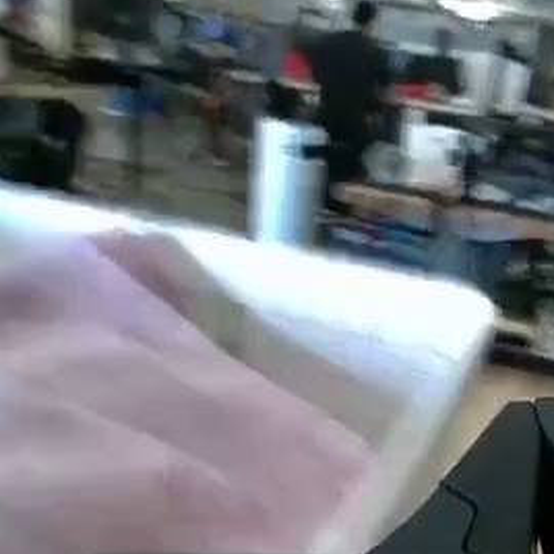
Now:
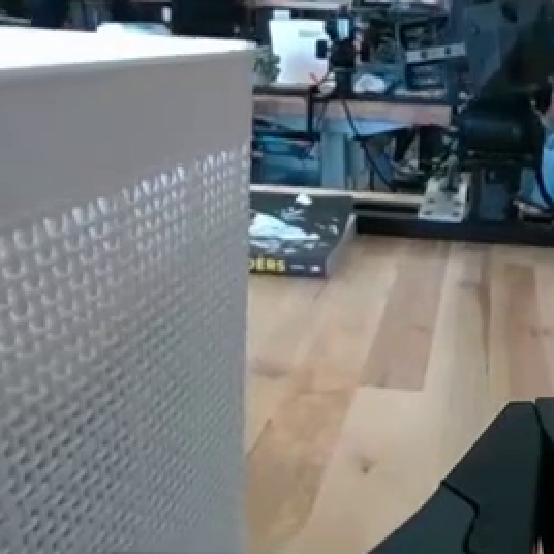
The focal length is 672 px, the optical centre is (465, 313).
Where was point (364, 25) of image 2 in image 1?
[496, 139]
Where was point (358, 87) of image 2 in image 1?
[481, 196]
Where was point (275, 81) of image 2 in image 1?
[402, 180]
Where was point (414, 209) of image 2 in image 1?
[524, 342]
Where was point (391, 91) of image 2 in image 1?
[512, 203]
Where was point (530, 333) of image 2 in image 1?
out of view
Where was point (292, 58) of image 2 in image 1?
[422, 161]
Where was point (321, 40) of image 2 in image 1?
[454, 149]
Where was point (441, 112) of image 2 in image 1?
out of view
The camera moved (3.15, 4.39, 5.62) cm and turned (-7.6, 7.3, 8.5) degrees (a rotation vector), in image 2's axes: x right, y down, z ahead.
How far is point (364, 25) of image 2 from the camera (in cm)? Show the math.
Match in image 1: (496, 139)
Lens distortion: small
Without the rotation = (496, 139) rotated by (7.6, -7.3, -8.5) degrees = (376, 43)
Shift in y = 43 - 25 = 18 px
Pixels from centre = 43 - 313 = -270 px
Depth = (focal length * move down - pixels from centre * move ahead) / shift = (672 * 4.39 - (-270) * 5.62) / 18 = (2950.08 - (-1517.4)) / 18 = 4467.48 / 18 = 248.2 cm
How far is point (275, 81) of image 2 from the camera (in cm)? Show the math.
Match in image 1: (402, 180)
Lens distortion: small
Without the rotation = (402, 180) rotated by (7.6, -7.3, -8.5) degrees = (283, 98)
Shift in y = 98 - 81 = 17 px
Pixels from centre = 98 - 313 = -215 px
Depth = (focal length * move down - pixels from centre * move ahead) / shift = (672 * 4.39 - (-215) * 5.62) / 17 = (2950.08 - (-1208.3)) / 17 = 4158.38 / 17 = 244.6 cm
